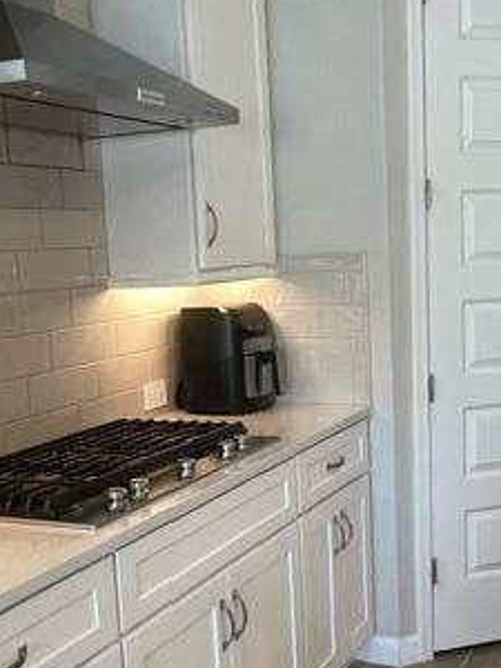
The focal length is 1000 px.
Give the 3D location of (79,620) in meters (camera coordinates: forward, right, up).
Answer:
(1.83, -0.32, -0.53)

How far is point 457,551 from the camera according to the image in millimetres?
3410

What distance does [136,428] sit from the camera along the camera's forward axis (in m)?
2.80

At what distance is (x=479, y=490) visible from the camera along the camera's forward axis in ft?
11.2

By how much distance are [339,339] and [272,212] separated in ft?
1.56

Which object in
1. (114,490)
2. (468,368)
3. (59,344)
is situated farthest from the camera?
(468,368)

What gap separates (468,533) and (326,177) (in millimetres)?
1313

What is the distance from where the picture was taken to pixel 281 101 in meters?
3.35

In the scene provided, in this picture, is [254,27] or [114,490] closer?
[114,490]

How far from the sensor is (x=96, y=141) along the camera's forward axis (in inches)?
118

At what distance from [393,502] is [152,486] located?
1322mm

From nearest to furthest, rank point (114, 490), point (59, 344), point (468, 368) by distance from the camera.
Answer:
point (114, 490)
point (59, 344)
point (468, 368)

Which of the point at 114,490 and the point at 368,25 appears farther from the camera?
the point at 368,25

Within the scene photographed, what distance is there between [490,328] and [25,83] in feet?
6.23

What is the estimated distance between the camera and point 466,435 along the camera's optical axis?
134 inches

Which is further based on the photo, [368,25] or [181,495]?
[368,25]

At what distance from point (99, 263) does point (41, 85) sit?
95 centimetres

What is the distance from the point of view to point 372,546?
3.35 metres

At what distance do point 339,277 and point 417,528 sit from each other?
2.95 feet

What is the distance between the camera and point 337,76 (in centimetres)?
327

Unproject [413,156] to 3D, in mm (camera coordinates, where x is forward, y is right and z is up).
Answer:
(3272, 526, 568)

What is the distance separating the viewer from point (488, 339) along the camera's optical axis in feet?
11.1

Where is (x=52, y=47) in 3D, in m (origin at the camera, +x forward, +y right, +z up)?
(2.16, -0.42, 0.60)
